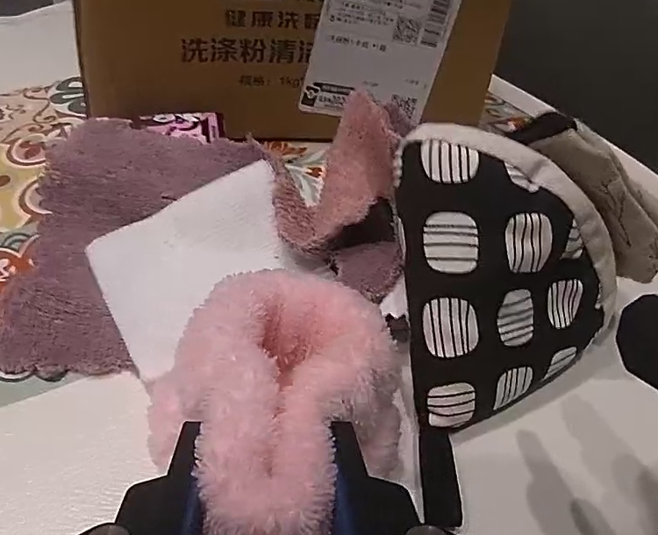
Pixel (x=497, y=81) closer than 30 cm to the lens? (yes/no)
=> No.
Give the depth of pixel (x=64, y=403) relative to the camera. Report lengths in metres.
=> The camera is 0.153 m from pixel (x=64, y=403).
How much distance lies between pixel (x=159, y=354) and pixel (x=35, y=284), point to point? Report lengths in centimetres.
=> Estimated: 6.5 cm.
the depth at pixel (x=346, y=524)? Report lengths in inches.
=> Pixel (x=346, y=524) sits about 3.2 in away.
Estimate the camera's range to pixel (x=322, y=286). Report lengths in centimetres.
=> Around 14.2 cm.
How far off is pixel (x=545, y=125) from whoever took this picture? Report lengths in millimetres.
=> 155 mm, roughly.
